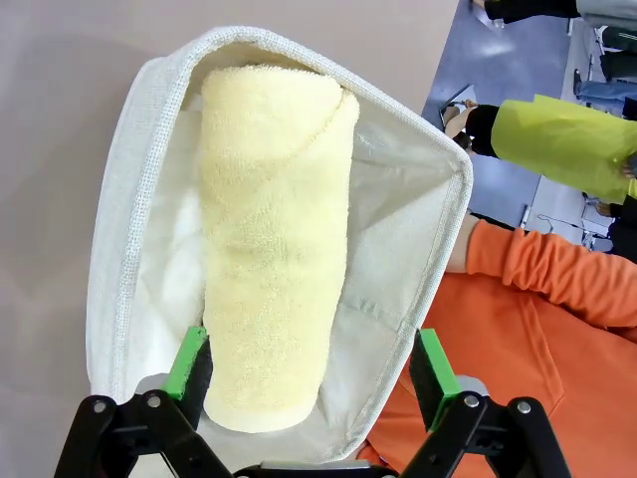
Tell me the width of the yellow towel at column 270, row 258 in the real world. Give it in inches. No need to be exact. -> 3 in
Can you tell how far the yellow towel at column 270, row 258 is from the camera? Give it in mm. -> 173 mm
